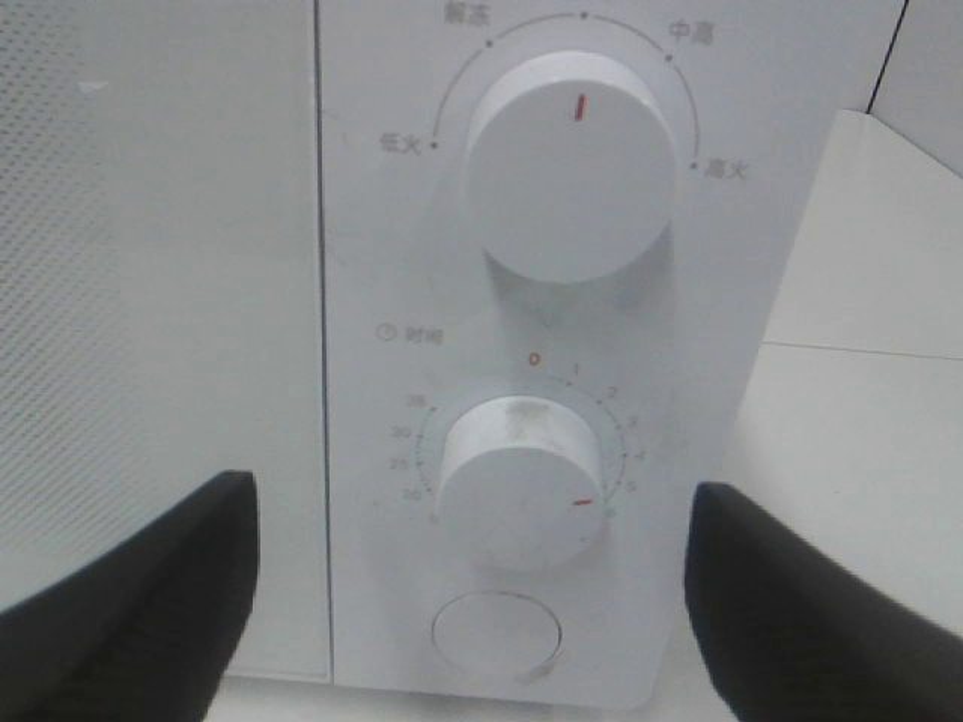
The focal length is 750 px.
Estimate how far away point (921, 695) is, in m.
0.065
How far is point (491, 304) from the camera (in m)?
0.156
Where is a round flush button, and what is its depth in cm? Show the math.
Location: (489, 632)
Opposite edges: (432, 634), (560, 634)
Size in the image = 560 - 432 = 128 px
Physical size ≈ 3.5 cm
Distance from the camera = focal length · physical size / size in the image = 750 · 3.5 / 128 = 20.5 cm
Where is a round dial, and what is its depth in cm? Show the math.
Location: (519, 504)
Opposite edges: (519, 396), (519, 569)
Size in the image = 569 - 396 = 173 px
Physical size ≈ 3.9 cm
Distance from the camera = focal length · physical size / size in the image = 750 · 3.9 / 173 = 16.9 cm
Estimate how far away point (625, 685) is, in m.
0.216
